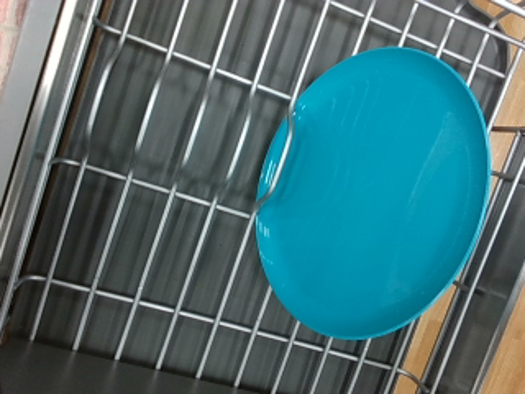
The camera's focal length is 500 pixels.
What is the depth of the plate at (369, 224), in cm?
28.6
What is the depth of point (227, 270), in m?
0.386
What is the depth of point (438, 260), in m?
0.260
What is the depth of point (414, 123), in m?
0.293
